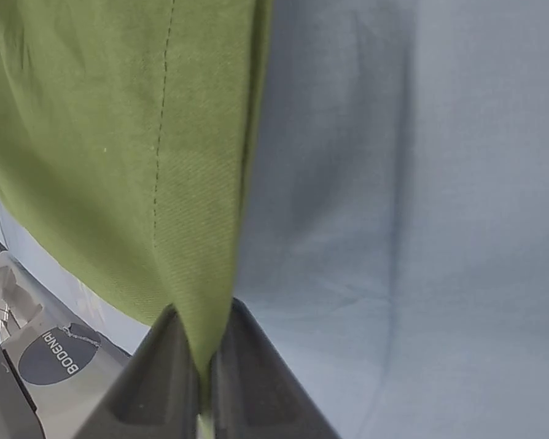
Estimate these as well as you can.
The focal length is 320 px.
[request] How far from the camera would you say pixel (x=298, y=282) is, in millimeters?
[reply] I'd say 107 millimeters.
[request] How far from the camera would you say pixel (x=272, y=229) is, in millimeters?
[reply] I'd say 106 millimeters.
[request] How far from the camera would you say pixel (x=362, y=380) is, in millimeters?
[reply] I'd say 101 millimeters.
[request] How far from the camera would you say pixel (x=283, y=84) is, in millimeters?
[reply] I'd say 87 millimeters.
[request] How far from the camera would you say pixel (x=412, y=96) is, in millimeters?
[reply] I'd say 70 millimeters.
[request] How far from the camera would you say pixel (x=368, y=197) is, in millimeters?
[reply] I'd say 86 millimeters.
